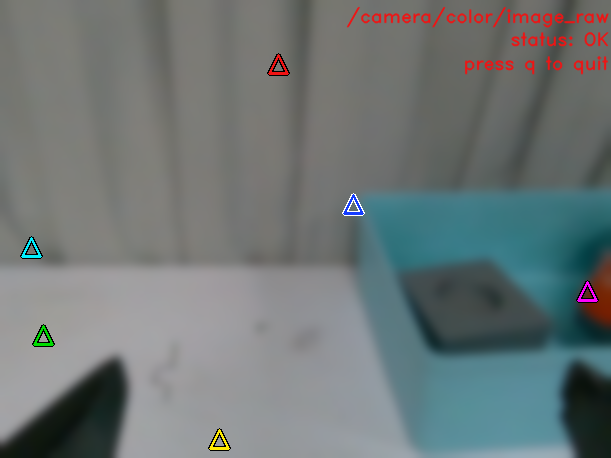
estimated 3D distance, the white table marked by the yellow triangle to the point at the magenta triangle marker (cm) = 33
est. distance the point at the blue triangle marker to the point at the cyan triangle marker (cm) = 35
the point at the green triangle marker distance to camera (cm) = 49
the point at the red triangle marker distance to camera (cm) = 48
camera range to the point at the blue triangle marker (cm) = 56
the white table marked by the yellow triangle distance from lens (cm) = 39
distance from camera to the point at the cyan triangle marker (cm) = 58
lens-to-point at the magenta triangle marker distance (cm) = 47
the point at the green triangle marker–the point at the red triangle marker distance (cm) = 33
